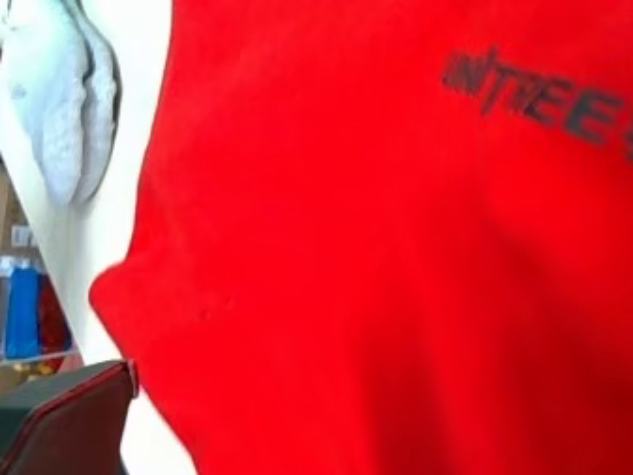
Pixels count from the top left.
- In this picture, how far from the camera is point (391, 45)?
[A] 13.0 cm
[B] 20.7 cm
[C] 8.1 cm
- [A]
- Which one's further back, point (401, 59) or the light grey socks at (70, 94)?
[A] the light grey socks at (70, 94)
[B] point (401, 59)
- [A]
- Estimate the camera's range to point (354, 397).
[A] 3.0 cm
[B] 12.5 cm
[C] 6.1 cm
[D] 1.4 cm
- [B]
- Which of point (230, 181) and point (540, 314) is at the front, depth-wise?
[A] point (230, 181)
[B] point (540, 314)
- [B]
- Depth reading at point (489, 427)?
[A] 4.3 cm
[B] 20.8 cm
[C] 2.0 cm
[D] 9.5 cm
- [D]
